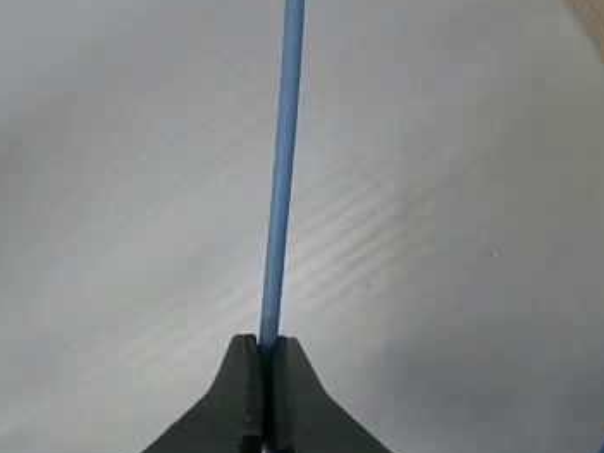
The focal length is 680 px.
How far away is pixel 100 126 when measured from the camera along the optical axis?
0.829ft

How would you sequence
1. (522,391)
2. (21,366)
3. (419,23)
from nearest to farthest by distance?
(522,391) < (419,23) < (21,366)

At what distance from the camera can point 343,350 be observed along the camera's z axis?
22.0 cm

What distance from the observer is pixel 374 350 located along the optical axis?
0.217m

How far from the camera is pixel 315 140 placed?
9.04 inches

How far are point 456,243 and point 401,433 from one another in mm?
62

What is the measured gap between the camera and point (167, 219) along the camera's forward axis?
241 mm

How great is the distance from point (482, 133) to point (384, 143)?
0.031m

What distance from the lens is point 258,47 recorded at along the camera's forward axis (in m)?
0.239

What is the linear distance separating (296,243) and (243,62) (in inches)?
2.63

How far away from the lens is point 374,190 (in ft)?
0.729

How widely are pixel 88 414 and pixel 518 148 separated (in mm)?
175

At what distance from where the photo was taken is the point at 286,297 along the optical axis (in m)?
0.227

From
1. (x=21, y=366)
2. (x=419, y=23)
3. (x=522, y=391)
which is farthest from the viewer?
(x=21, y=366)

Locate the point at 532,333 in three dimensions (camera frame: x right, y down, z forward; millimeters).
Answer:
(70, 32, 205)

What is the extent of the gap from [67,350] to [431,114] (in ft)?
0.510

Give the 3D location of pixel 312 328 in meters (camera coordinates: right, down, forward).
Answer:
(0.003, 0.034, 0.223)

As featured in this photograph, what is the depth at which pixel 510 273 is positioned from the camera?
208mm

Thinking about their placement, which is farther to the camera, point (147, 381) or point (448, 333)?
point (147, 381)

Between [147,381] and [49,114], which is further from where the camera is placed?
[49,114]

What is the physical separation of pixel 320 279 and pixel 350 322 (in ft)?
0.056

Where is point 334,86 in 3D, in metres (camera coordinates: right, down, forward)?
(0.011, -0.047, 0.230)
